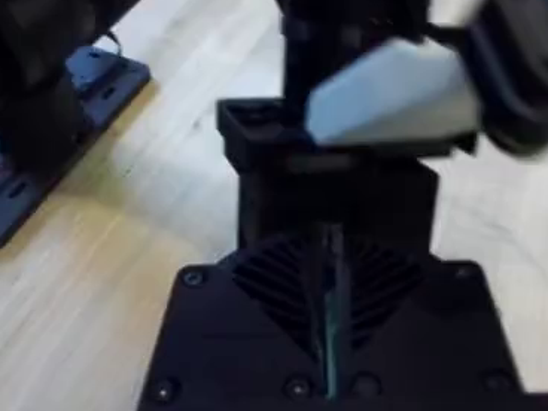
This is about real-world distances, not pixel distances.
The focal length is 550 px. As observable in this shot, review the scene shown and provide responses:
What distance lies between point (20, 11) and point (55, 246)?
15.7 centimetres

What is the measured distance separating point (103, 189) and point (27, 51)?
0.404 feet

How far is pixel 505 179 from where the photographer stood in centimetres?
43.6

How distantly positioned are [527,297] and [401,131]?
9.71 inches

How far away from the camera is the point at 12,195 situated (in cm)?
41.5

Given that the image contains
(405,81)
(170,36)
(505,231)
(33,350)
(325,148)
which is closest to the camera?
(405,81)

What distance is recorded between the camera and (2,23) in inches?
12.53

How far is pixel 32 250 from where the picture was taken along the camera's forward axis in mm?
396

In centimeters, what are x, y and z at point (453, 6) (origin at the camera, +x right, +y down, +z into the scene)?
(19.7, -21.9, 58.2)

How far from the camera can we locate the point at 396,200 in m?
0.233

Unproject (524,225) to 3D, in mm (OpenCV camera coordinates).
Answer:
(195, 16, 408)

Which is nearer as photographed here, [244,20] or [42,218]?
[42,218]

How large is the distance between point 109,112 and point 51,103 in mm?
66

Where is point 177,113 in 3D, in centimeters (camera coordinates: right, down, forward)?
(-8.1, -7.9, 47.6)

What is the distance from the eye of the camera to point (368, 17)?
20.4 cm

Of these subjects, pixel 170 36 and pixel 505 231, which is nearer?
pixel 505 231

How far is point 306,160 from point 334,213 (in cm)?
4.2

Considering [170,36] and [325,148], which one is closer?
[325,148]

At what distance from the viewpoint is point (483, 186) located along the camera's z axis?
0.431 metres

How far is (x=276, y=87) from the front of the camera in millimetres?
499

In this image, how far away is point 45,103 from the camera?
0.394 meters

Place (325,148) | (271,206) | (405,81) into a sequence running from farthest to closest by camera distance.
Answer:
(271,206)
(325,148)
(405,81)

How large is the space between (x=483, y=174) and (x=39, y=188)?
34.4cm
